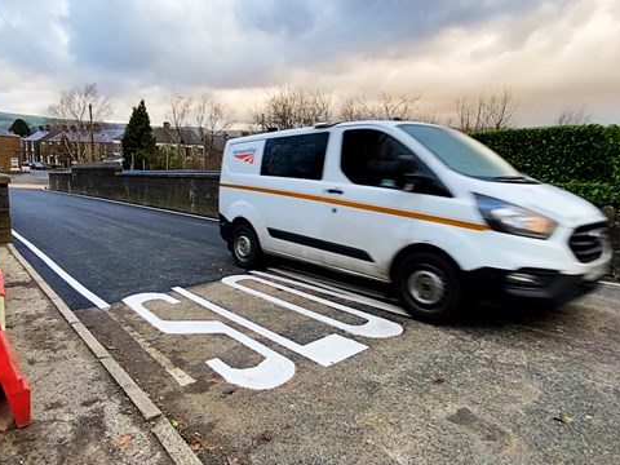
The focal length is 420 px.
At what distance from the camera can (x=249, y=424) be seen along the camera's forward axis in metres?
2.71

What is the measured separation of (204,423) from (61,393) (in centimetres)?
113

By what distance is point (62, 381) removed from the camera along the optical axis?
121 inches

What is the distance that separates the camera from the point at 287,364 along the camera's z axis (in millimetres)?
3489

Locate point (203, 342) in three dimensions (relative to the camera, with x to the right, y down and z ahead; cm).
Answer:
(-100, 103, 388)

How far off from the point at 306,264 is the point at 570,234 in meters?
3.27

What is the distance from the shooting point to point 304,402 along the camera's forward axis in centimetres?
297

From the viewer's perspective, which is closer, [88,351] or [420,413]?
[420,413]

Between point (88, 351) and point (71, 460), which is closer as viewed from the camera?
point (71, 460)

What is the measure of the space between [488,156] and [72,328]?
4.76 meters

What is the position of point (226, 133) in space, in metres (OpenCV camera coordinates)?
(-9.39, -11.06, 46.86)

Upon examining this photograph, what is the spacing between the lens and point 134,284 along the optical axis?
5.62 m

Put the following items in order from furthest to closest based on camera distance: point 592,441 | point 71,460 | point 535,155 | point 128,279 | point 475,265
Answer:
point 535,155 → point 128,279 → point 475,265 → point 592,441 → point 71,460

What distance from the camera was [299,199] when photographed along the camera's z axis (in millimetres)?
5441

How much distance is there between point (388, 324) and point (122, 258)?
4.82 metres

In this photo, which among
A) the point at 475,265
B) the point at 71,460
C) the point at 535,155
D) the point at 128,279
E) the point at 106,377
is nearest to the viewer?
the point at 71,460

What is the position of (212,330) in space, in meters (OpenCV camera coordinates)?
(-0.98, 0.97, 4.16)

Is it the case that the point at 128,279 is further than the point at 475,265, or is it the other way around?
the point at 128,279

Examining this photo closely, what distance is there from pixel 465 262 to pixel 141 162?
4406 cm

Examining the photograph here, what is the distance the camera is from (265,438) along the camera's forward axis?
2581mm

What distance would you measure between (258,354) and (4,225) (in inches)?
273

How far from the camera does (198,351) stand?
12.2ft

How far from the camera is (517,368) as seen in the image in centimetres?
356
